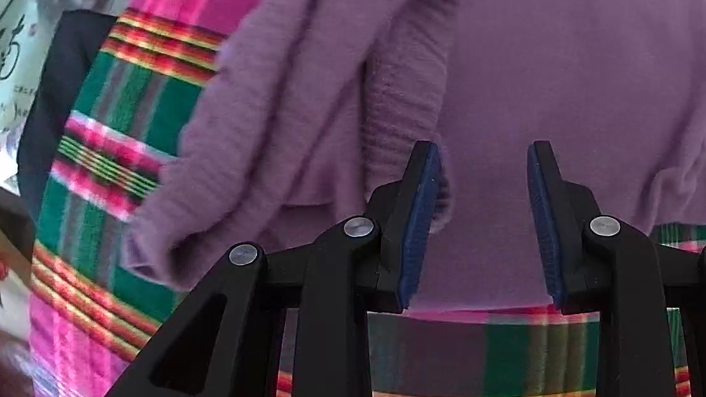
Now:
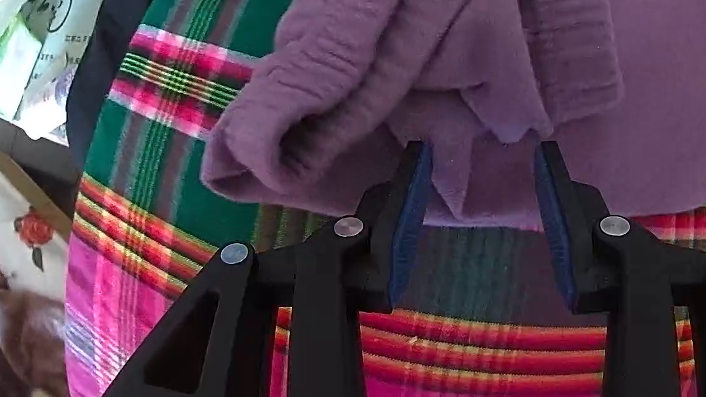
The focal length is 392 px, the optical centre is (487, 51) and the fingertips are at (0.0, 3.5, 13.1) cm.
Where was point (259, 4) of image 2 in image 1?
[168, 102]
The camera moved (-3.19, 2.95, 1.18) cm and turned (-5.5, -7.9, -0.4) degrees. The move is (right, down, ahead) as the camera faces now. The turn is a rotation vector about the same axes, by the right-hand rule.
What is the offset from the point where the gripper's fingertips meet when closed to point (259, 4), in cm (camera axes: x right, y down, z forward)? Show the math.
Same point in image 1: (168, 102)
Lens distortion: too large to triangulate
Depth ≈ 14.8 cm
Right of the camera ≈ -9.9 cm
Down from the camera ≈ -2.0 cm
Offset = (right, down, depth) − fingertips = (-9.9, -2.0, 14.8) − (0.0, 3.5, 13.1) = (-9.9, -5.5, 1.7) cm
Between the fingers? no
